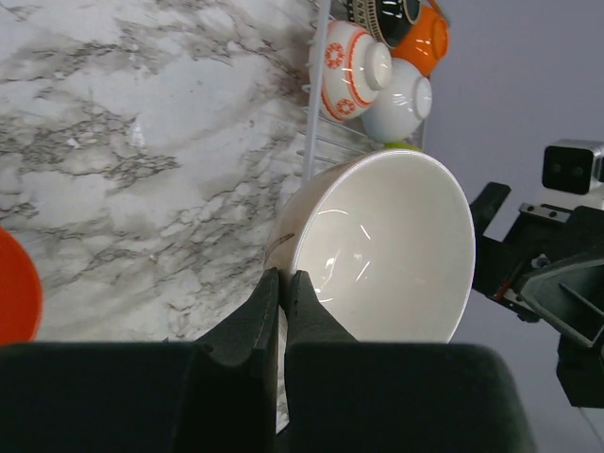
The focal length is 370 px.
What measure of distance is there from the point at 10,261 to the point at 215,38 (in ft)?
0.885

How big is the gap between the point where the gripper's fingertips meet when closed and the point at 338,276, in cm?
6.9

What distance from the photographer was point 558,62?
0.612 metres

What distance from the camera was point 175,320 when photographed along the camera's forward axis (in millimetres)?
363

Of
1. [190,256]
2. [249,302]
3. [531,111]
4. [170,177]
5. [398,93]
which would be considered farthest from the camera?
[531,111]

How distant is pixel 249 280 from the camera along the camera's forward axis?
1.432 ft

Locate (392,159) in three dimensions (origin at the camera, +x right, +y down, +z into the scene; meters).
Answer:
(0.039, -0.032, 0.168)

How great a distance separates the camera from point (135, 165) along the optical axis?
0.313 m

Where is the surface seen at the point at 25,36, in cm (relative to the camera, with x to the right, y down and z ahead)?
(-18.7, -13.0, 24.5)

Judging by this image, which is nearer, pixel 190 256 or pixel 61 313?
pixel 61 313

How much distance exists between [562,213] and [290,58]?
33.2 cm

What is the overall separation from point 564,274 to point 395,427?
0.856 ft

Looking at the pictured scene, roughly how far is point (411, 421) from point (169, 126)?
0.349 metres

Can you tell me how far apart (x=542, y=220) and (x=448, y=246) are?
17.7 centimetres

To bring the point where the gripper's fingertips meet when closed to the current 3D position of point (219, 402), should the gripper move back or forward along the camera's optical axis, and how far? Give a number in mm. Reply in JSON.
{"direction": "back", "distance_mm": 102}

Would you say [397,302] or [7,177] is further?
[7,177]

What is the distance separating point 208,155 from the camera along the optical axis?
0.369m

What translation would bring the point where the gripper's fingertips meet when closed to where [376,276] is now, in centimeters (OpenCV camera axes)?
(4.8, 0.7, 6.4)

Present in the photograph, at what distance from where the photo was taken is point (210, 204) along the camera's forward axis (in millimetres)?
380

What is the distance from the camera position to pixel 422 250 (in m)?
0.205

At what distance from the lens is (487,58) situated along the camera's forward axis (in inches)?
26.64

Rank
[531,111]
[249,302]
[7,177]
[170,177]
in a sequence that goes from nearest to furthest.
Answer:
1. [249,302]
2. [7,177]
3. [170,177]
4. [531,111]

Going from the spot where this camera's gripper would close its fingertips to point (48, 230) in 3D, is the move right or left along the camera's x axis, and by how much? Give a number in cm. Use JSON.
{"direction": "left", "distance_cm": 18.1}

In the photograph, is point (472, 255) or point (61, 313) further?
point (61, 313)

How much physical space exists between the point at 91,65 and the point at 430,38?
450 millimetres

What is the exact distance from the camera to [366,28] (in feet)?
1.446

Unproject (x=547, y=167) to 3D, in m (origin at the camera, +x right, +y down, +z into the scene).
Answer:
(0.209, -0.055, 0.315)
